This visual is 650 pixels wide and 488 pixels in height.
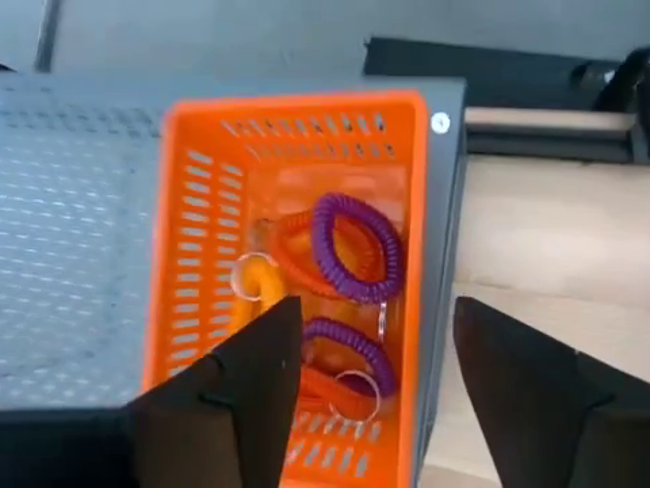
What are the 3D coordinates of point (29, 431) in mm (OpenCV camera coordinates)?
(-23, 14, 34)

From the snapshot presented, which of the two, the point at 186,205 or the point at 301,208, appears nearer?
the point at 186,205

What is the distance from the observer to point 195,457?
4.7 centimetres

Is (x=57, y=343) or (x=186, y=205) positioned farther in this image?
(x=57, y=343)

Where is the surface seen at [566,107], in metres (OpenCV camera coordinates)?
(0.184, -0.104, 0.325)

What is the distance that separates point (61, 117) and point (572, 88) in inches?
14.26

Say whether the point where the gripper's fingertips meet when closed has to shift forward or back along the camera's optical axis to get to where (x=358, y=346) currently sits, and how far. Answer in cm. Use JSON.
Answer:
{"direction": "forward", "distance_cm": 9.6}

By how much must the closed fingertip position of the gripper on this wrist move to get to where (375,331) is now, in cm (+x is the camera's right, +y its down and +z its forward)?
(1.1, 2.5, 10.7)

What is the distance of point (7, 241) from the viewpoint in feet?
0.965

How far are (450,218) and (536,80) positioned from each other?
194mm

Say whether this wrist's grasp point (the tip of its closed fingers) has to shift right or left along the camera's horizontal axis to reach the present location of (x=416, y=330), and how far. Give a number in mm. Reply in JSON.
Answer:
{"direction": "right", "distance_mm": 21}

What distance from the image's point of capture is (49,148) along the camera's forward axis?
29.0cm

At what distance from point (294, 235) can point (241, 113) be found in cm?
6.5

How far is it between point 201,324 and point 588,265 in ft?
0.891

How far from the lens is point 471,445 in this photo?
32.6 cm

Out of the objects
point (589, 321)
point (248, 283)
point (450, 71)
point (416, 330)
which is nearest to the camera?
point (416, 330)

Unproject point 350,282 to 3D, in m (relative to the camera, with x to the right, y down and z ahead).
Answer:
(0.012, 0.017, 0.199)

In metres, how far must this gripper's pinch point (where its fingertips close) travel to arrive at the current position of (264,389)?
0.045

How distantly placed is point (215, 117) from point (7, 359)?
0.218 meters

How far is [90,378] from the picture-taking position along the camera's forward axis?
266 millimetres

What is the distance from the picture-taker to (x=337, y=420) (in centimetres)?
21.9

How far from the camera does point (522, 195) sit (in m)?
0.330

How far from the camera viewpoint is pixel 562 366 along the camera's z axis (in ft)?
0.221

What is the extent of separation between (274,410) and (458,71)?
0.338 metres

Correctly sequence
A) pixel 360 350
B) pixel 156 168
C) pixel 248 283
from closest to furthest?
pixel 360 350, pixel 248 283, pixel 156 168

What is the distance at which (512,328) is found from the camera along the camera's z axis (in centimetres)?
8.3

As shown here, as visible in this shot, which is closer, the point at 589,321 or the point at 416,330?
the point at 416,330
